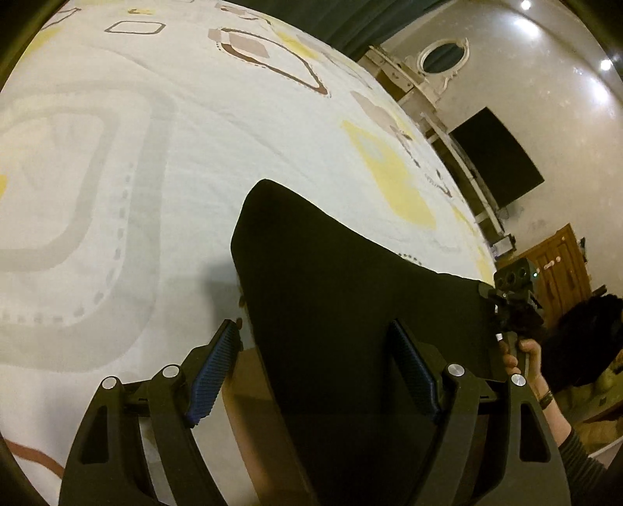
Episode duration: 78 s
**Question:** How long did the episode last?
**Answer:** 78 seconds

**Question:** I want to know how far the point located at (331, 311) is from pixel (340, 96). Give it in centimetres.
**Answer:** 50.1cm

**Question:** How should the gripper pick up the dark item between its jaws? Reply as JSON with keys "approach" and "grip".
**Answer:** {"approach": "come in low over the surface with one jaw on each side of a raised fold or edge", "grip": "close gently, then lift slowly and check it isn't slipping"}

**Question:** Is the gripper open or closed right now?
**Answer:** Open

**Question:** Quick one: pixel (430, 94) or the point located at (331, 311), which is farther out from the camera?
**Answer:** pixel (430, 94)

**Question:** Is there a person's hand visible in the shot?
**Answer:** Yes, a hand is visible at the right side, holding a device.

